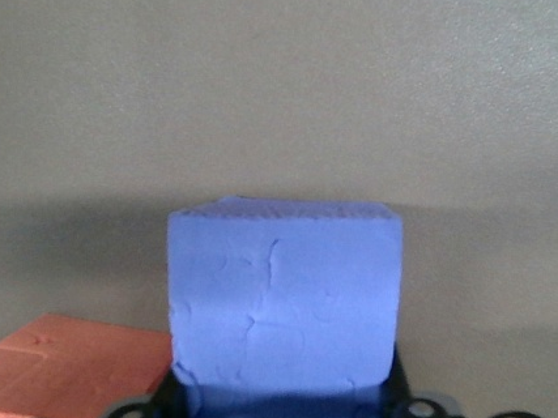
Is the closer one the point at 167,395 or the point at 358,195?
the point at 167,395

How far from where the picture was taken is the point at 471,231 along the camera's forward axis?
0.177 meters

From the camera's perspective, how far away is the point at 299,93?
17.8cm

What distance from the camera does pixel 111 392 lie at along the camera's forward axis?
0.155 meters

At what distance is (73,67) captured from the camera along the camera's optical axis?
19.0 cm

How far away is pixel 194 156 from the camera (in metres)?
0.187

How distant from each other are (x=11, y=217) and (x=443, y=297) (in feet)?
0.545

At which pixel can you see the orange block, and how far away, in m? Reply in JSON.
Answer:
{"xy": [46, 387], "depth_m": 0.156}

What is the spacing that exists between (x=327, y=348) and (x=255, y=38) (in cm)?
11.1

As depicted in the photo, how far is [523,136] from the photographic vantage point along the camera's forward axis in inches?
6.69

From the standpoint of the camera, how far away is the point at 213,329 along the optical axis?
0.126 metres

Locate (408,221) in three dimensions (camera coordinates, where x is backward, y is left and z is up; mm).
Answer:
(-180, -47, -4)

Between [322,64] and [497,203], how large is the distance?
3.13 inches

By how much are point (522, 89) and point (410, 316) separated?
0.297ft

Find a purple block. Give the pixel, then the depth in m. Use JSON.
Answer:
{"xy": [285, 301], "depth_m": 0.122}

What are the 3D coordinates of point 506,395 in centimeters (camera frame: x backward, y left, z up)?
(-18.4, -8.4, -6.9)

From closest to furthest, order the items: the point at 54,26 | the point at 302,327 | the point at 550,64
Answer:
the point at 302,327, the point at 550,64, the point at 54,26

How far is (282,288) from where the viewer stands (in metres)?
0.121

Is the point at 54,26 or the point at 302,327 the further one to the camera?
the point at 54,26
